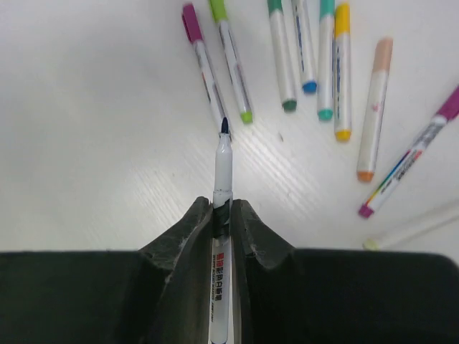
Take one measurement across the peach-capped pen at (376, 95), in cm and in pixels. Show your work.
True span ≈ 12.4 cm
Endpoints: (364, 182), (384, 38)
Span in the image = √((384 - 364)² + (182 - 38)²) = 145 px
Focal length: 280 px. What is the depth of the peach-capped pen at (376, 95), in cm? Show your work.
Distance = focal length × true span / span in the image = 280 × 12.4 / 145 = 23.9 cm
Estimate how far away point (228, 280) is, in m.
0.15
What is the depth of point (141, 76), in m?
0.28
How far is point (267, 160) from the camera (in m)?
0.24
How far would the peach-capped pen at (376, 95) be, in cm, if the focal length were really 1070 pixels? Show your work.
Distance = focal length × true span / span in the image = 1070 × 12.4 / 145 = 91.5 cm
